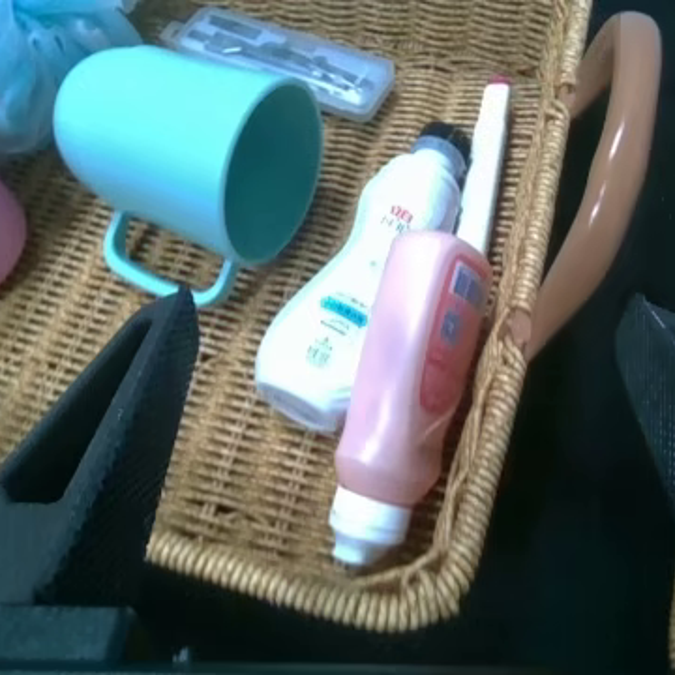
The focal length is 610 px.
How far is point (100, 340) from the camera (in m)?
0.275
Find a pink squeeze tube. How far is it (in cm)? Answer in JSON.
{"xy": [430, 300], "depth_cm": 21.1}
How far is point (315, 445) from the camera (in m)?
0.247
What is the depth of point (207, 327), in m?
0.276
